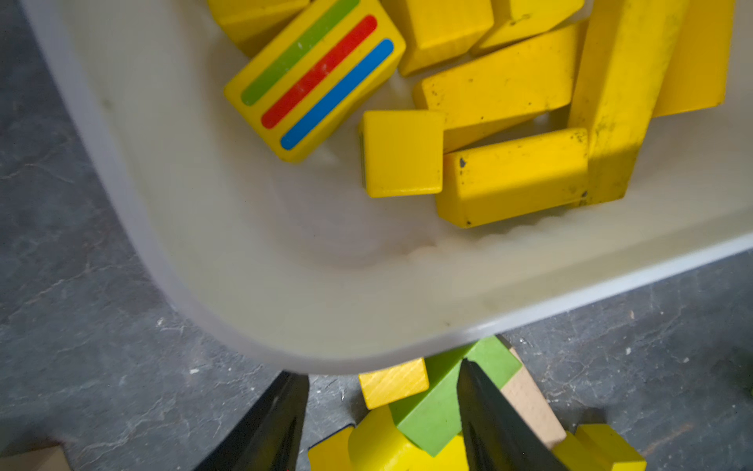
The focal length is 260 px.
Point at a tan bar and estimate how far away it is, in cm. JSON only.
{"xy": [530, 403], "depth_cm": 14.8}
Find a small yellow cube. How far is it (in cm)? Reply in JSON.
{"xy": [393, 387], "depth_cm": 11.6}
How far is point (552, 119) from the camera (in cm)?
12.5
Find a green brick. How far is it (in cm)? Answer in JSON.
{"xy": [440, 407], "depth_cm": 12.2}
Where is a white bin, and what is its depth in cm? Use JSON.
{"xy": [285, 311], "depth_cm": 7.8}
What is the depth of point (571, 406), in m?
0.17
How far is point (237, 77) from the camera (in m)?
0.08
